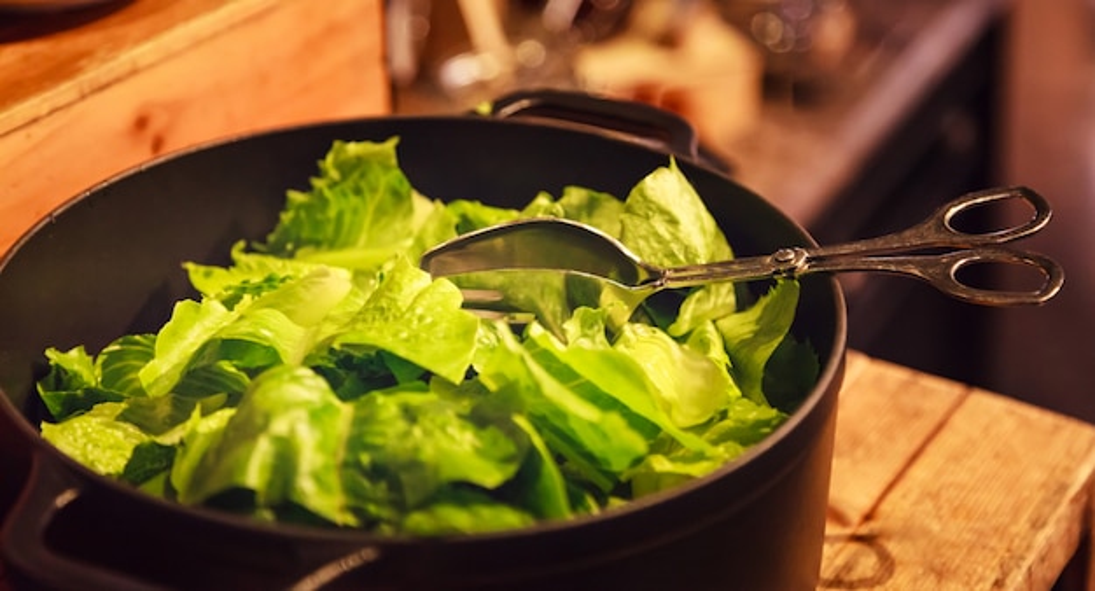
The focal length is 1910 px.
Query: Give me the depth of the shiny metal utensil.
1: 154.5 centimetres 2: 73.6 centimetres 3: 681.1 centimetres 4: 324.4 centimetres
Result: 2: 73.6 centimetres
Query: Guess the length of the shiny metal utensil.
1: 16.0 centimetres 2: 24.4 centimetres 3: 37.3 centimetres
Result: 2: 24.4 centimetres
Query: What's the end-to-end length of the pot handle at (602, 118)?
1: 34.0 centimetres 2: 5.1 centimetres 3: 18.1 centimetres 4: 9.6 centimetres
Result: 4: 9.6 centimetres
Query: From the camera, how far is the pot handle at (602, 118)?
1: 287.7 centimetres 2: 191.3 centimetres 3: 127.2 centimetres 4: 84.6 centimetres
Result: 4: 84.6 centimetres
